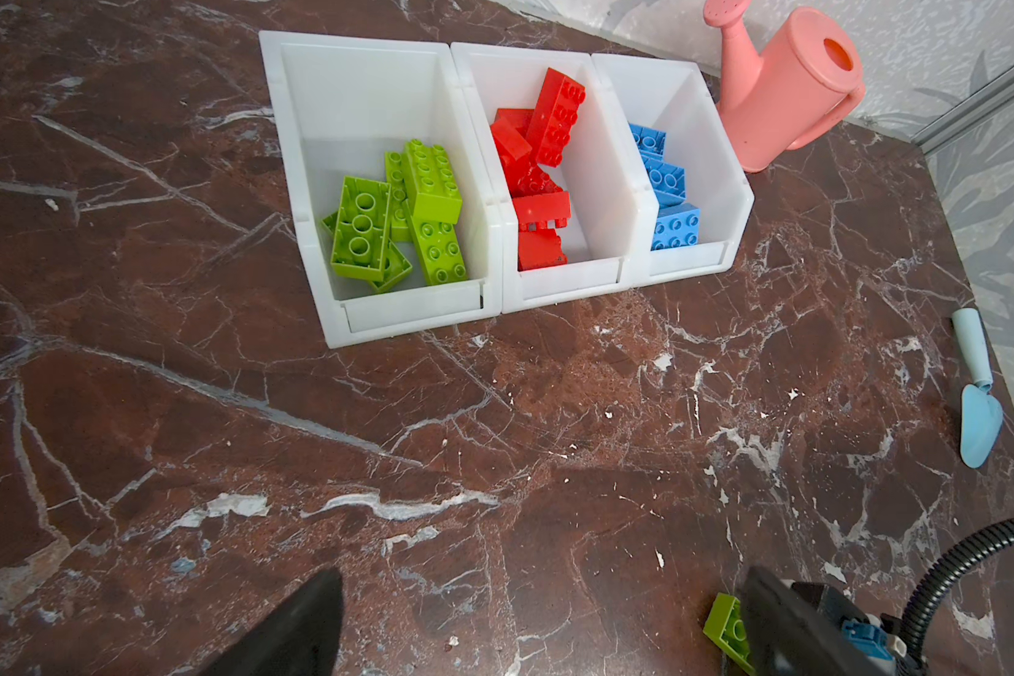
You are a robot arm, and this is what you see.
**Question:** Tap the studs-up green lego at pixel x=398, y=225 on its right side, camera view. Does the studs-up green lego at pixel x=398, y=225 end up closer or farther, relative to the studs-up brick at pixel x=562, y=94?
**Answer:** farther

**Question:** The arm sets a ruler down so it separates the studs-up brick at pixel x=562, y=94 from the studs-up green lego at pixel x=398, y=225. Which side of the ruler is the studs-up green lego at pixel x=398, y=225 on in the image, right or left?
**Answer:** left

